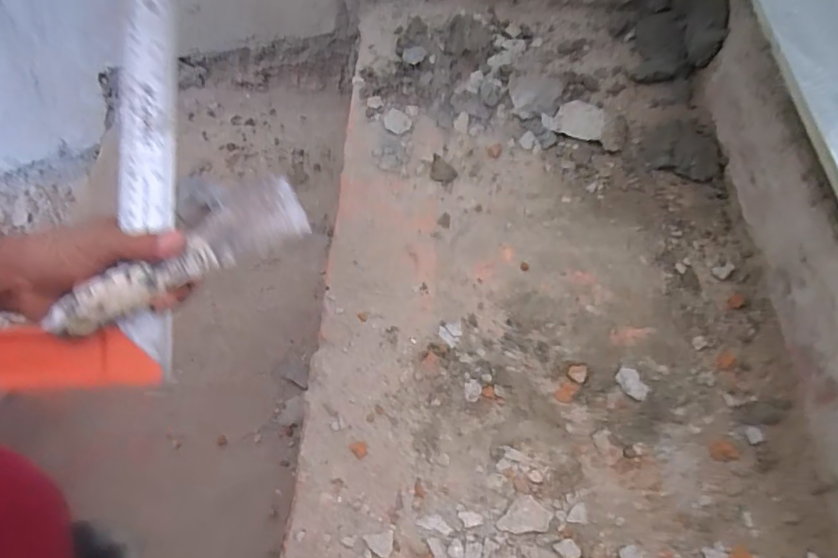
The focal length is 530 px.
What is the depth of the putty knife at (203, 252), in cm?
38.7
